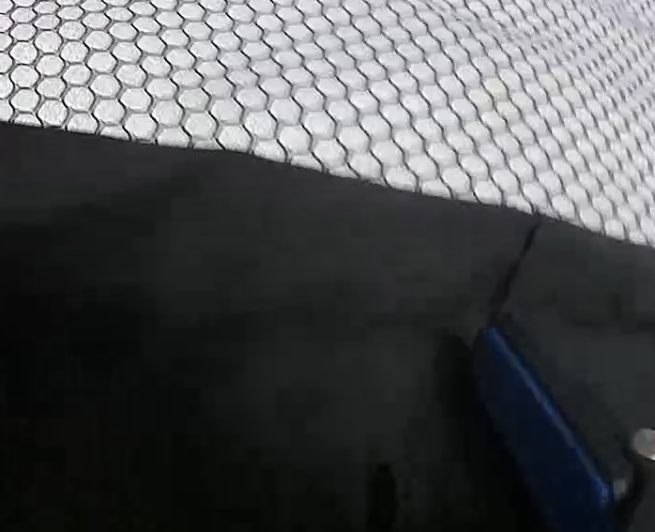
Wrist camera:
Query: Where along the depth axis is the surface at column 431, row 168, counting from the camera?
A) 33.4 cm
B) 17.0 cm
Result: B
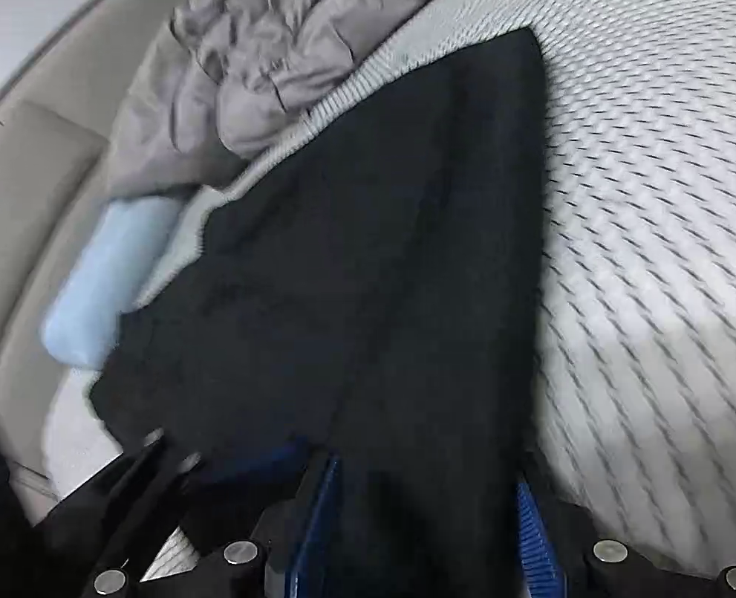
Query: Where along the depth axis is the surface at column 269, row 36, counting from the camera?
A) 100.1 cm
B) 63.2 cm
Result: B
